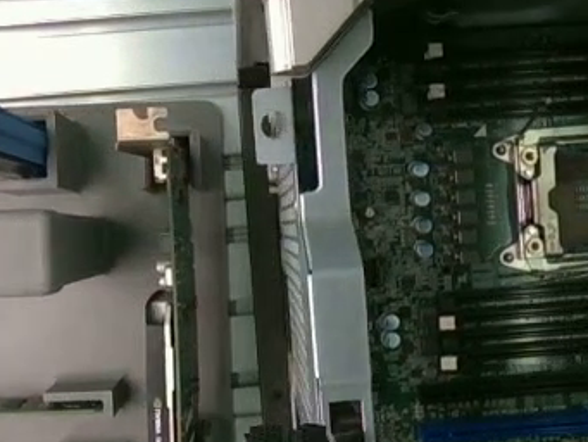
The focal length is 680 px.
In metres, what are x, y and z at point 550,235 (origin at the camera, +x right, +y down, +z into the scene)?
(0.133, 0.008, 0.359)

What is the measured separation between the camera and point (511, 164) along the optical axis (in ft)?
1.19

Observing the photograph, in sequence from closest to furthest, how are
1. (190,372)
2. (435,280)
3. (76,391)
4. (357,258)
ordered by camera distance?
(357,258) < (190,372) < (76,391) < (435,280)

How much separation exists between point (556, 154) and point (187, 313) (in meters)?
0.21

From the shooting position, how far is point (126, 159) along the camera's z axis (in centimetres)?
35.9

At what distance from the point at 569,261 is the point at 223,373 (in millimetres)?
192

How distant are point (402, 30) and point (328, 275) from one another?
19.1 centimetres

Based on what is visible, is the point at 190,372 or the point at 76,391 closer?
the point at 190,372

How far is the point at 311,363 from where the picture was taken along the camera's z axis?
0.696ft

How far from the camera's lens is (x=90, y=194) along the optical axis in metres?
0.36

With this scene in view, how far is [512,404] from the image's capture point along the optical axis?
0.36 metres

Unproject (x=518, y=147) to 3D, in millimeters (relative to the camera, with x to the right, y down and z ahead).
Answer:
(116, -38, 360)

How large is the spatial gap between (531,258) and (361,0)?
0.667 ft

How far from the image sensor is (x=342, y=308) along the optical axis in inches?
8.05

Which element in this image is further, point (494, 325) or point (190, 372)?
point (494, 325)

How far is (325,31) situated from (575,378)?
0.823ft

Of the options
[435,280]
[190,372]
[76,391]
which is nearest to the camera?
[190,372]

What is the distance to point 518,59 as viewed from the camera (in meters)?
0.36

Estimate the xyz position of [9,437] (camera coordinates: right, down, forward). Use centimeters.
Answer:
(-15.3, 11.6, 35.2)

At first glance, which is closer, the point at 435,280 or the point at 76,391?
the point at 76,391

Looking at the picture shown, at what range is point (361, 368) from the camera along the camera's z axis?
205 millimetres

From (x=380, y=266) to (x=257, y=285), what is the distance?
0.213 ft

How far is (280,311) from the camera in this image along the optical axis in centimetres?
35.5
